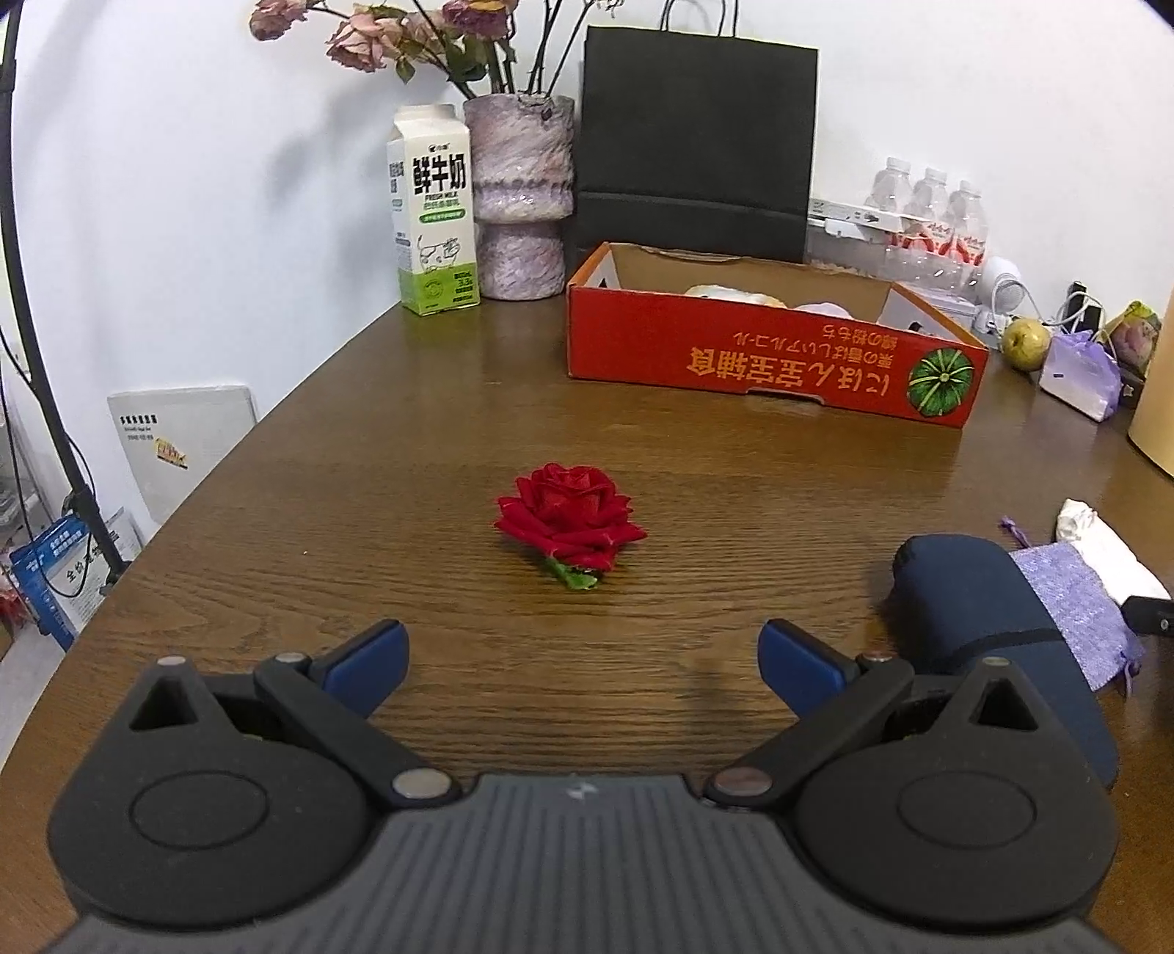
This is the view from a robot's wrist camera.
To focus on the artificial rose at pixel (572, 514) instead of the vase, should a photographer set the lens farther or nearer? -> nearer
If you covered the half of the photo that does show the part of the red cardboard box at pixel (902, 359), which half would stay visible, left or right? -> left
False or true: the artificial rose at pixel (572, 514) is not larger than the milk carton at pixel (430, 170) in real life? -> true
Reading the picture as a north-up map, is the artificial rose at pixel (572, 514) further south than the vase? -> yes
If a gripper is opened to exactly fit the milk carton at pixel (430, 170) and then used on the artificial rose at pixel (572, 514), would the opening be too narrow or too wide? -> too wide
